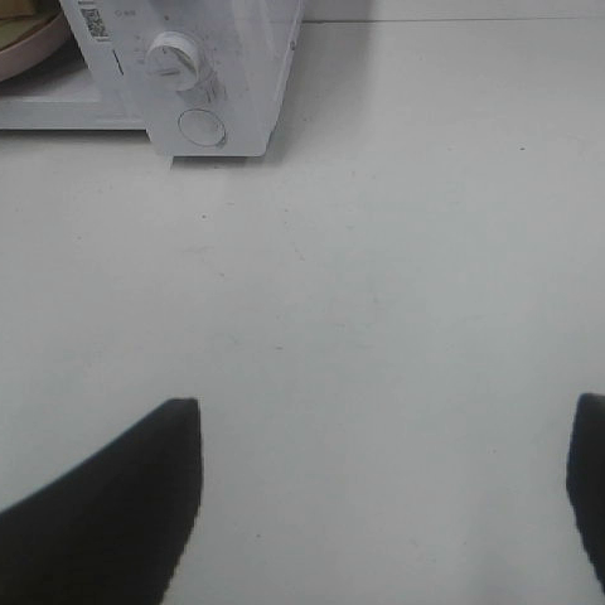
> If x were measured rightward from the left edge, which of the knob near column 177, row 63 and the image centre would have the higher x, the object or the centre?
the centre
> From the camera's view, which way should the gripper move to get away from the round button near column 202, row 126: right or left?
right
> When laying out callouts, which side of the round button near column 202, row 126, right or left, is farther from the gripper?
left
